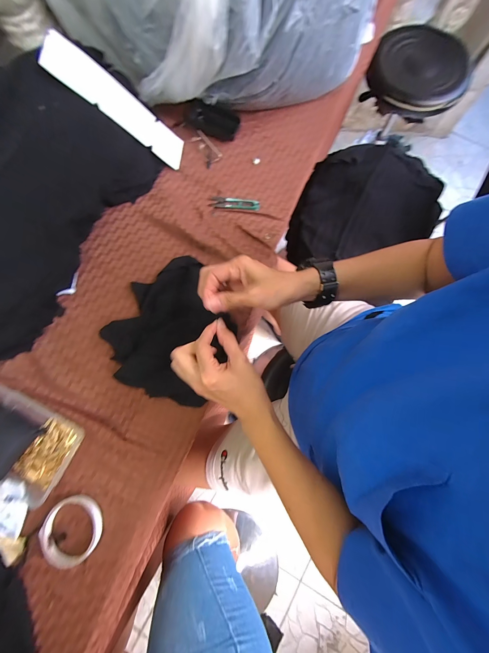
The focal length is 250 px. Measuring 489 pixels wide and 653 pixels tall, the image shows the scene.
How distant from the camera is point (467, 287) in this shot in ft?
0.71

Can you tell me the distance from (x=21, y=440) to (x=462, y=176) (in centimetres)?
187.7

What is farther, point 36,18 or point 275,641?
point 275,641

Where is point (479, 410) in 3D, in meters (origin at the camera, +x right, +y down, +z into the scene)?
(0.175, 0.062, 0.186)

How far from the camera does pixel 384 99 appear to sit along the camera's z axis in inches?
30.59

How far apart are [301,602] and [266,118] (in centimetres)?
153.7

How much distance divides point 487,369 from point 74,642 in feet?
1.98

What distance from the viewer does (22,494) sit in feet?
1.24

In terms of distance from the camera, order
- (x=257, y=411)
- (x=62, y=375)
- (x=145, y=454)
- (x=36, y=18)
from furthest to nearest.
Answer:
(x=36, y=18) > (x=62, y=375) > (x=145, y=454) > (x=257, y=411)

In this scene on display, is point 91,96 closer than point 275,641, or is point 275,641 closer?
point 91,96

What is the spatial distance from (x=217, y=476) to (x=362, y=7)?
0.94m

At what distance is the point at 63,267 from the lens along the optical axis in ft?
1.49

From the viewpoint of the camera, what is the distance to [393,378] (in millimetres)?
256

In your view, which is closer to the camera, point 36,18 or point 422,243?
point 422,243

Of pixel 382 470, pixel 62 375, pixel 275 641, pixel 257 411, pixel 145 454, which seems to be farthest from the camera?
pixel 275 641

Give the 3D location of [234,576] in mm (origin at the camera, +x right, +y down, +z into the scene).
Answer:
(-22, 539, 538)

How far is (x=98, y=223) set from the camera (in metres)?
0.50

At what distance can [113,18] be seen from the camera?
42.0 centimetres

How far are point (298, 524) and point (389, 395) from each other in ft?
0.64

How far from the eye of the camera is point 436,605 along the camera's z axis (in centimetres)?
16.6

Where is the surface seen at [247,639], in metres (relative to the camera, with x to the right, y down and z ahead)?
(0.005, 0.585, 0.467)

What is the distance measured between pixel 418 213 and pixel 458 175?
99.3 centimetres

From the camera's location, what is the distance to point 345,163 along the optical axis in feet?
2.16
